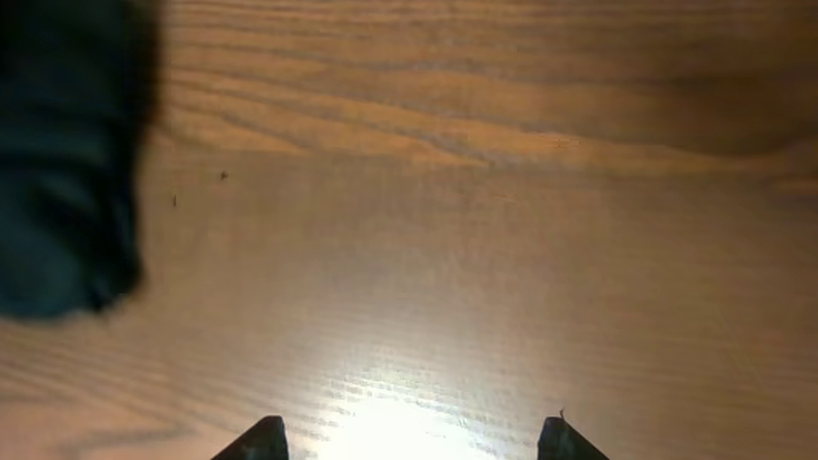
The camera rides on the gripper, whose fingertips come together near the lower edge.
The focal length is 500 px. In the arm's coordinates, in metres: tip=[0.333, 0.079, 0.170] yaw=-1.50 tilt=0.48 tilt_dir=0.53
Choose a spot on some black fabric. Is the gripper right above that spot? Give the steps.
Black fabric: pixel (33, 65)
Spot straight below the gripper: (491, 337)
Gap right in the picture ~ -0.301 m
Gap up in the picture ~ 0.173 m
Picture right, in the arm's axes = (cos(yaw), sin(yaw)) = (cos(-1.50), sin(-1.50)) = (0.071, -0.997)
Picture up, in the arm's axes = (-sin(yaw), cos(yaw)) = (0.997, 0.071)
Move = gap right * picture right + gap up * picture up = -0.301 * (0.071, -0.997) + 0.173 * (0.997, 0.071) = (0.151, 0.312) m
Goal = tip + move = (0.333, 0.079) + (0.151, 0.312) = (0.484, 0.391) m
Length of the move = sqrt(0.151**2 + 0.312**2) = 0.347 m
Lined up (within 0.02 m)? 0.347 >= 0.02, so no
